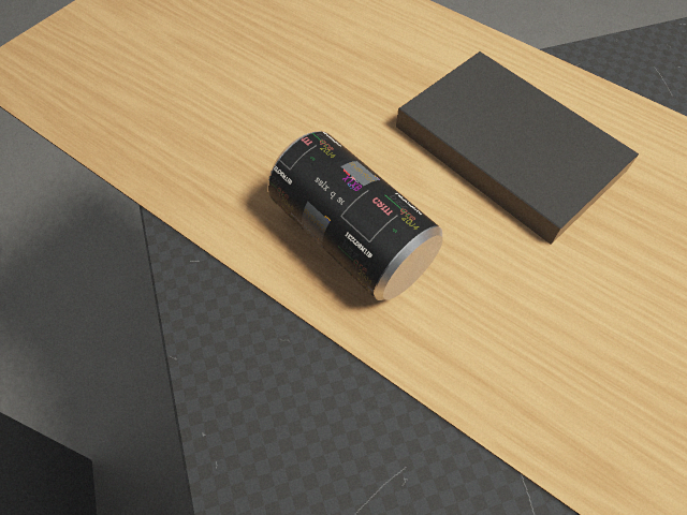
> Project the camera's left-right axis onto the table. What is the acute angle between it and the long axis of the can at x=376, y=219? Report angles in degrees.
48°
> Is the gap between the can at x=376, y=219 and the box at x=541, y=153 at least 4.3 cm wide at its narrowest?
Yes
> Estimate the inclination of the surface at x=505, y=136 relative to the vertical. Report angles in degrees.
90°
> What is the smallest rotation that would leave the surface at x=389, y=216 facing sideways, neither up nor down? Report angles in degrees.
90°
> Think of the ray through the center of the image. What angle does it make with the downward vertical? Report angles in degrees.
31°
